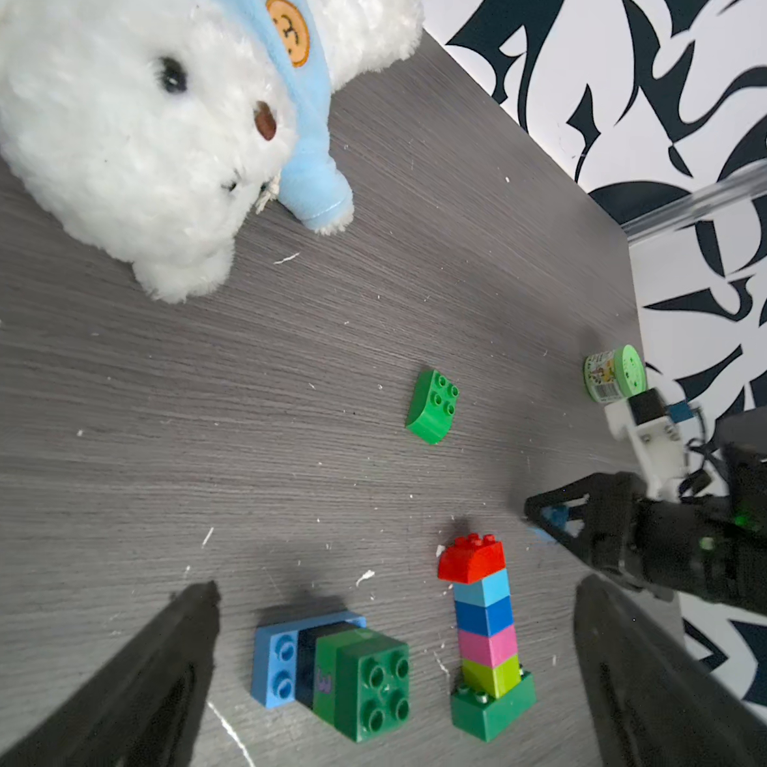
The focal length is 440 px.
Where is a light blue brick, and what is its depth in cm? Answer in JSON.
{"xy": [478, 594], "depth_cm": 33.0}
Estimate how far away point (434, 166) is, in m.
0.456
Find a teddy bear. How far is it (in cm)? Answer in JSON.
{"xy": [152, 94], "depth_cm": 16.9}
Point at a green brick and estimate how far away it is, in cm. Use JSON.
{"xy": [434, 399], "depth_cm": 35.0}
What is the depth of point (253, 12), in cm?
20.9
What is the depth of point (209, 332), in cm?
26.2
